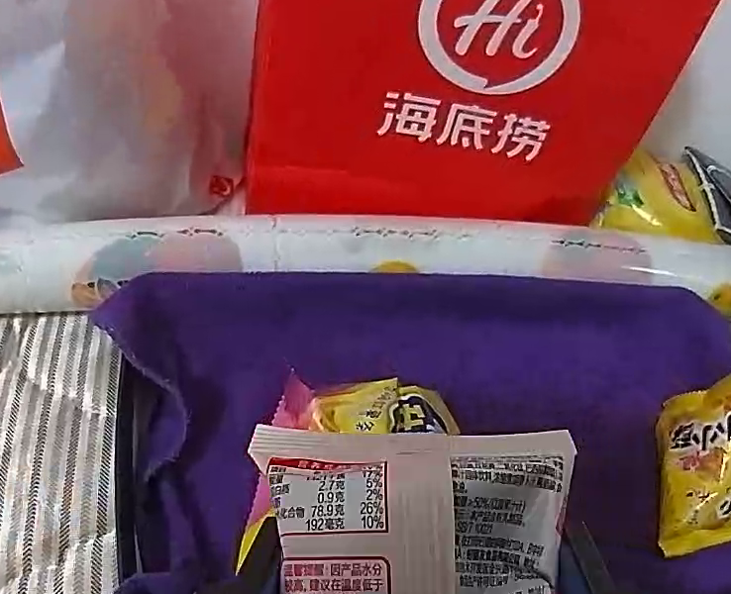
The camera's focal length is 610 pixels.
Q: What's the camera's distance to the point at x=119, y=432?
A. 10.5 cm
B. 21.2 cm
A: B
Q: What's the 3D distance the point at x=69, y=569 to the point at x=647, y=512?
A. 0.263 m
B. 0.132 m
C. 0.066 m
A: A
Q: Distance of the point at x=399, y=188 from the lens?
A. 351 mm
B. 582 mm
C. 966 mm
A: A
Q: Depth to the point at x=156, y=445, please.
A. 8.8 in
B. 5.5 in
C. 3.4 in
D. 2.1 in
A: A
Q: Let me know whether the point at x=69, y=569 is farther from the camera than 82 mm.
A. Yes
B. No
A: A
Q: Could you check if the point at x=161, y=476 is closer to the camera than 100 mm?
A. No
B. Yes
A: A
